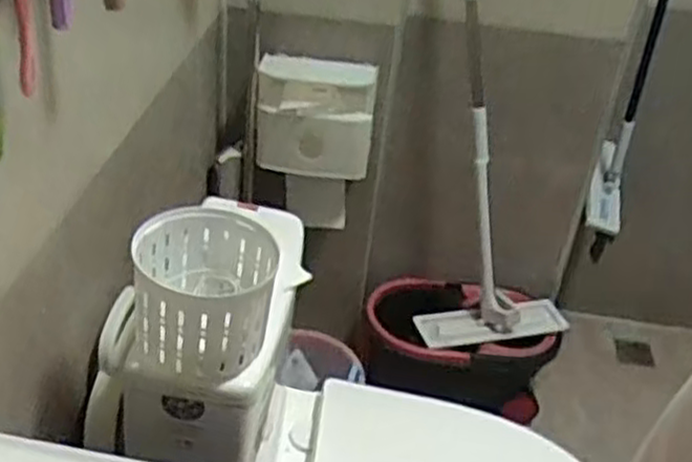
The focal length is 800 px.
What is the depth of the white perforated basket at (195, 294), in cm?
89.5
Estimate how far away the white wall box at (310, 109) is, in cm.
157.4
